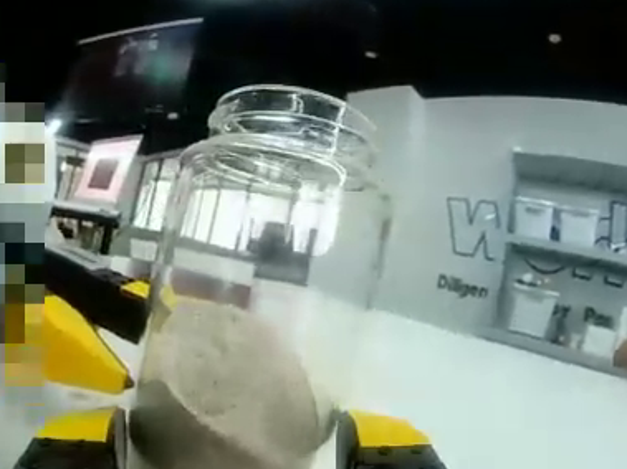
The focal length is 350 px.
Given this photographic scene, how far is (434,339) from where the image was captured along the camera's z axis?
0.800m

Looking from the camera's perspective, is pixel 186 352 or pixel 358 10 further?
pixel 358 10

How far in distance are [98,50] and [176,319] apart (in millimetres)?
1296

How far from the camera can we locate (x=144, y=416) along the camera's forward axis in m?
0.088

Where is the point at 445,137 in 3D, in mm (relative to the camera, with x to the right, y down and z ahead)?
(1169, -816, 2810)

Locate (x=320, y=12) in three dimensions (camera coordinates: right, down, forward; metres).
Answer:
(0.146, -1.691, 2.318)

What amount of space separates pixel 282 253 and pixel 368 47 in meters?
2.981

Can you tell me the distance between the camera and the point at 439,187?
9.193ft

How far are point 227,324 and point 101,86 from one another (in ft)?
3.843

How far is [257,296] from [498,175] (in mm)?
2894

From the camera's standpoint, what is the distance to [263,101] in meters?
0.097

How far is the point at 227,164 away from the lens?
0.092 m

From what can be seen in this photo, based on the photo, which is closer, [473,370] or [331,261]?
[331,261]

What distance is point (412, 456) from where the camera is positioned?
76 mm

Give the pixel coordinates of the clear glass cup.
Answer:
(247, 334)

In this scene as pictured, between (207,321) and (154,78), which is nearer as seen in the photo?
(207,321)

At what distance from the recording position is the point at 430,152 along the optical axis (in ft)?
9.425

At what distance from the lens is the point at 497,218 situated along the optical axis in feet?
8.148
